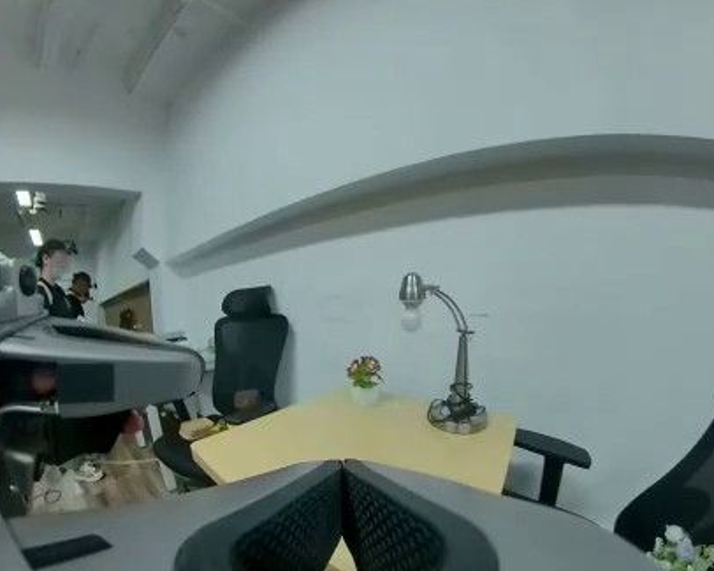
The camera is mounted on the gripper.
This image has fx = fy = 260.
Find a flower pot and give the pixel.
x=364, y=375
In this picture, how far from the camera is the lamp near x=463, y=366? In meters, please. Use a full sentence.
From the viewpoint of this photo, the lamp near x=463, y=366 is 0.624 m away.
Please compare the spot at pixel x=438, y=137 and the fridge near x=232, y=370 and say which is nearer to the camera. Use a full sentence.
I can't tell, because I don't see any fridge.
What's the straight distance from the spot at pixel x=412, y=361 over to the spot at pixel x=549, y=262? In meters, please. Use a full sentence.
The straight-line distance between the spot at pixel x=412, y=361 and the spot at pixel x=549, y=262 is 0.597 m.
